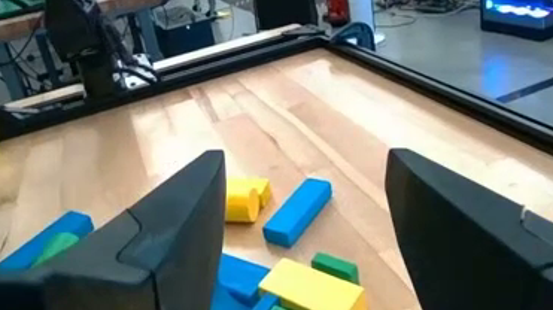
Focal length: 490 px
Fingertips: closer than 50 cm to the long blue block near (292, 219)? yep
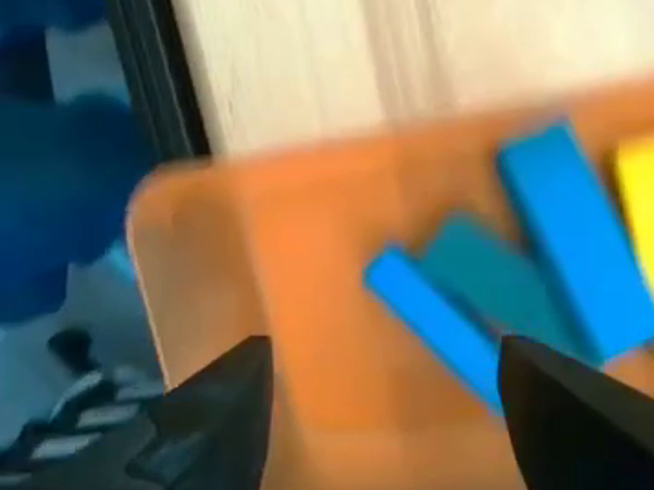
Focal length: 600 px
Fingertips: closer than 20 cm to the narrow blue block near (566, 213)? yep
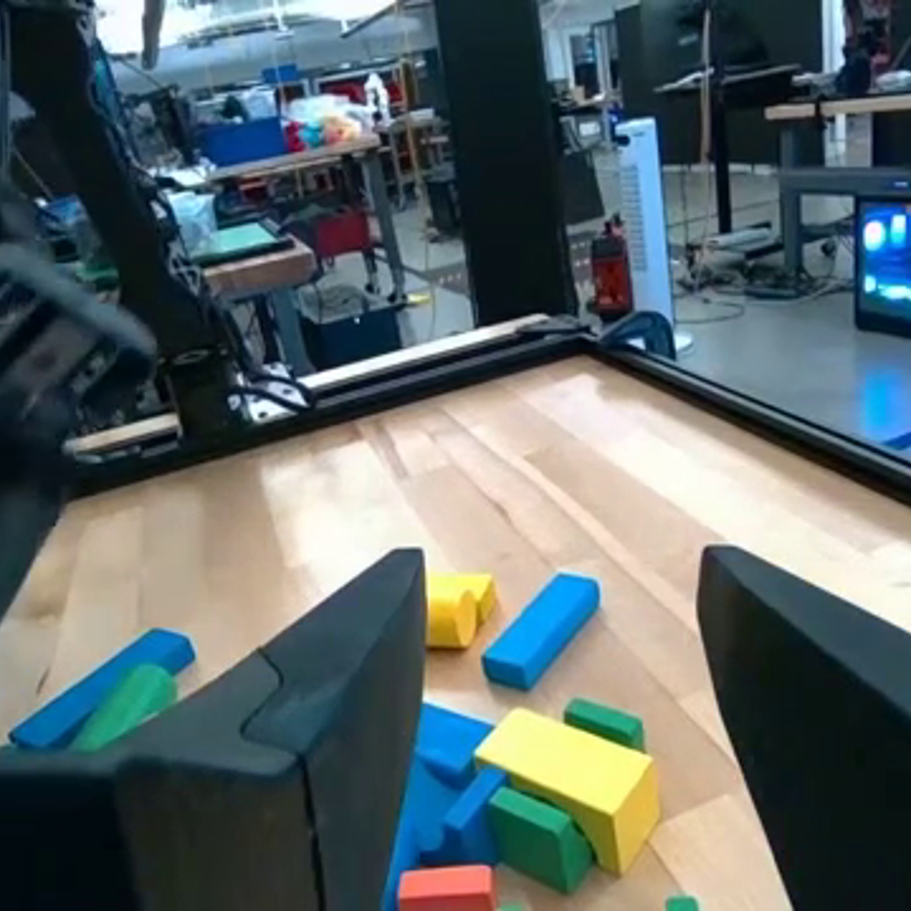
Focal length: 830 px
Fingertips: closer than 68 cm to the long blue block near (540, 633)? yep
